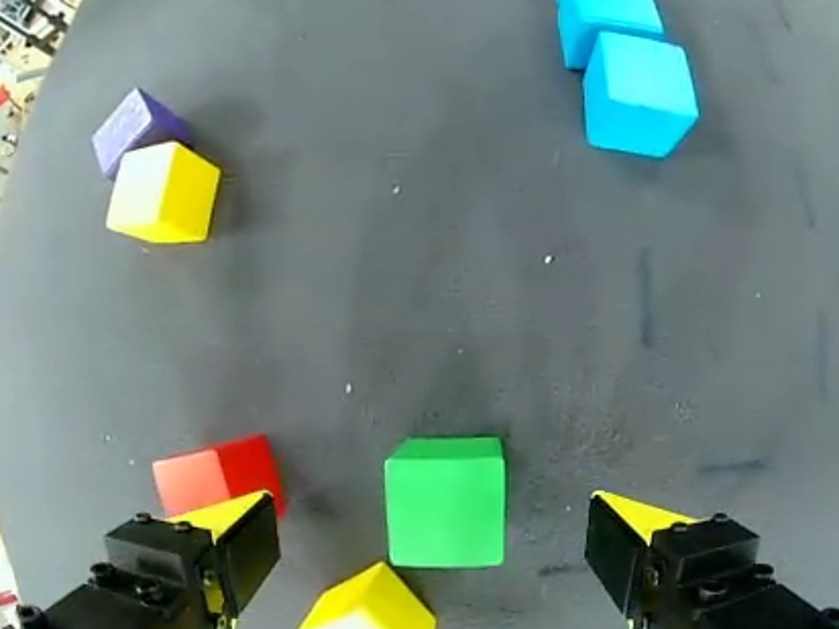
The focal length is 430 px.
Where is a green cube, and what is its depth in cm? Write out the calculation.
Position in the image: (446, 499)
Edges: (383, 502), (506, 502)
Span in pixels = 506 - 383 = 123 px
Physical span: about 3.0 cm
Depth = focal length * physical span / span in pixels = 430 * 3.0 / 123 = 10.5 cm
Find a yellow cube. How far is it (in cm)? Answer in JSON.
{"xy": [365, 627], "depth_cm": 10.2}
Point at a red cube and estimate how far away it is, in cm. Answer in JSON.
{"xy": [222, 479], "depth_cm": 10.8}
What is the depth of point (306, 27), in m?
0.141
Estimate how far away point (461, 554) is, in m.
0.100
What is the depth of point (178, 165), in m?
0.117
